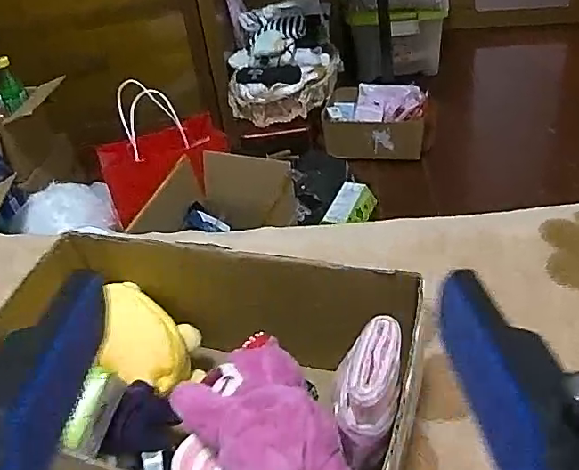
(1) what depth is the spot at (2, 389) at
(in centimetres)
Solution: About 8.7 centimetres
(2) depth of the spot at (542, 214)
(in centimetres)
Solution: About 45.9 centimetres
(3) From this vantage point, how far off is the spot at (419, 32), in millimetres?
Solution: About 1465 millimetres
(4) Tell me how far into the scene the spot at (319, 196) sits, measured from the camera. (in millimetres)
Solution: About 1099 millimetres
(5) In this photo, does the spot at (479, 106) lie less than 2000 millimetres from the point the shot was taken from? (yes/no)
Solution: Yes
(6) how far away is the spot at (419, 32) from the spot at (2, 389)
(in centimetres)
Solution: About 156.3 centimetres
